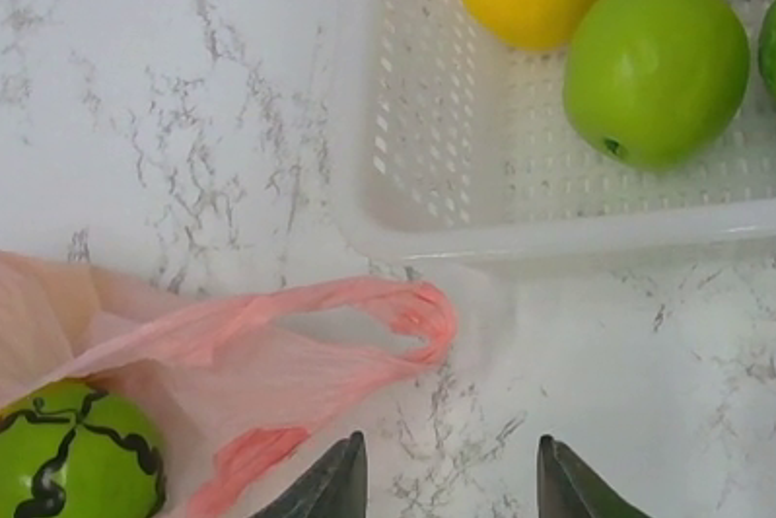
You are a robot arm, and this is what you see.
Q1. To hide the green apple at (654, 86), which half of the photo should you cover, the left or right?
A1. right

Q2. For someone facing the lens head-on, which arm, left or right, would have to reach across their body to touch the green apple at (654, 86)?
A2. right

